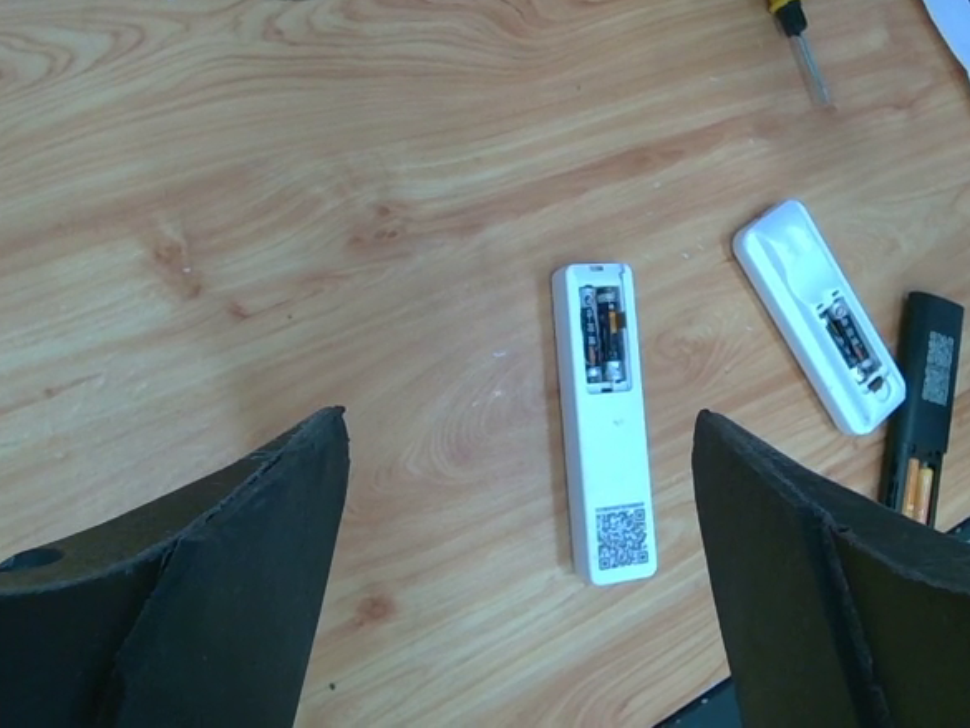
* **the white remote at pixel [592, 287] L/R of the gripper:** right
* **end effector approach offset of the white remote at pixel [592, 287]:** 6 in
